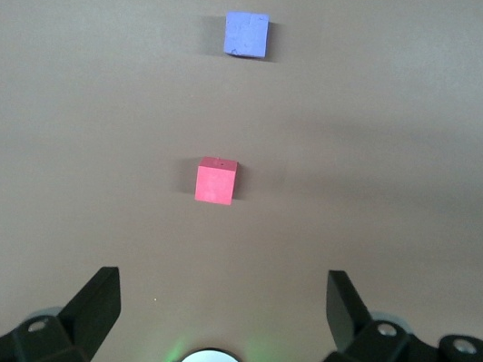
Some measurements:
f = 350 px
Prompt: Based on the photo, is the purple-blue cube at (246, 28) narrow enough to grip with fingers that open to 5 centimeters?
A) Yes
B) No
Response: B

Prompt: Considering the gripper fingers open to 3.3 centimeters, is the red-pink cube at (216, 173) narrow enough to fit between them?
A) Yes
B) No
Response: B

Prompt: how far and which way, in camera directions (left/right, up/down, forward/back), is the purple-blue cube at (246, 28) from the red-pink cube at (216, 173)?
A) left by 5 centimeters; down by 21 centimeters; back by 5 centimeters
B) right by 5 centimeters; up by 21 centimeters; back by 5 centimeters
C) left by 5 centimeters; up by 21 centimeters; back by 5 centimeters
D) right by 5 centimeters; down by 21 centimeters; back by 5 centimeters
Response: B

